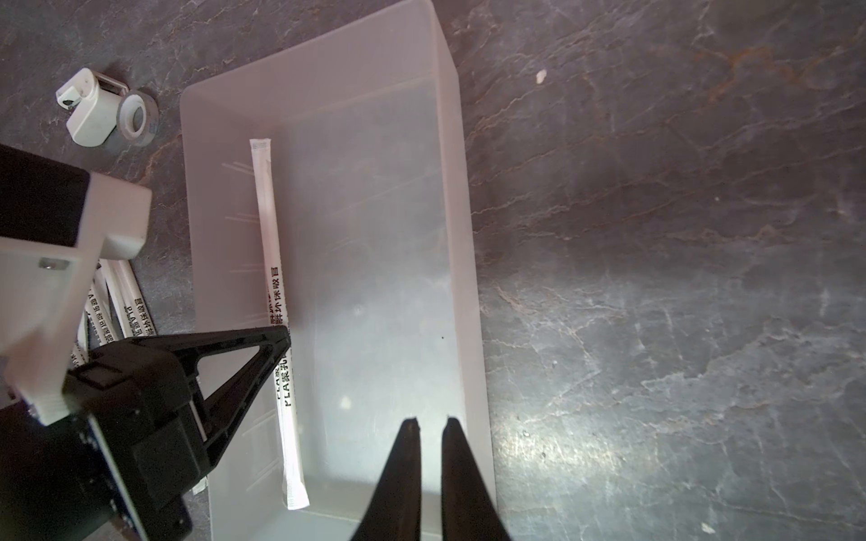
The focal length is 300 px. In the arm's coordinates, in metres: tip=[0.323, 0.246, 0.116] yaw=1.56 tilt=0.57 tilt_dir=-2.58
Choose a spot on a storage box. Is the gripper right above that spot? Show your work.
Storage box: pixel (375, 211)
Going straight down, the gripper lands at: (482, 355)
Error right in the picture ≈ -0.075 m
Error up in the picture ≈ 0.087 m
Picture right, in the arm's axes = (cos(yaw), sin(yaw)) = (cos(1.56), sin(1.56)) = (0.011, 1.000)
Picture up, in the arm's axes = (-sin(yaw), cos(yaw)) = (-1.000, 0.011)
Move = error right * picture right + error up * picture up = -0.075 * (0.011, 1.000) + 0.087 * (-1.000, 0.011) = (-0.088, -0.074) m
New position = tip + move = (0.323, 0.246) + (-0.088, -0.074) = (0.235, 0.172) m
Length of the move = sqrt((-0.088)^2 + (-0.074)^2) = 0.115 m
Lined up (within 0.02 m)? 0.115 >= 0.02, so no
